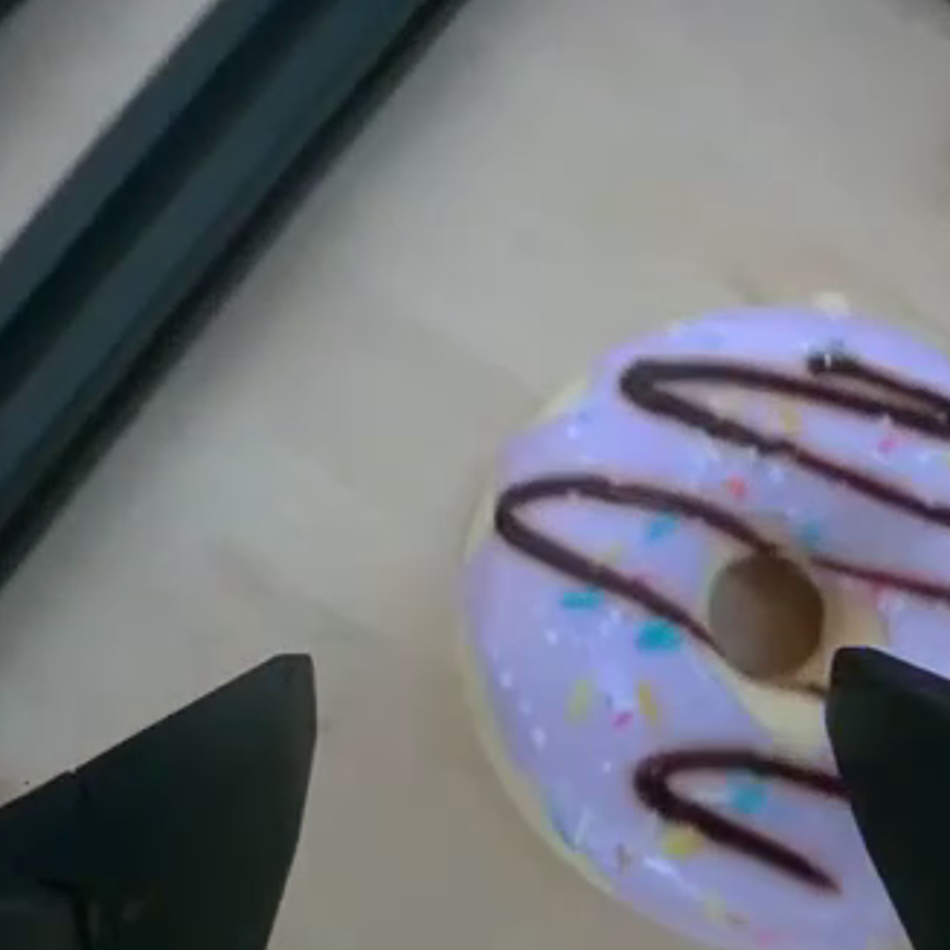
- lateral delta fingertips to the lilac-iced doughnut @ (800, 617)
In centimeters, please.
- Right 3 centimetres
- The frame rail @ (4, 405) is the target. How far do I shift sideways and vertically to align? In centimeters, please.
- Left 7 centimetres, up 3 centimetres
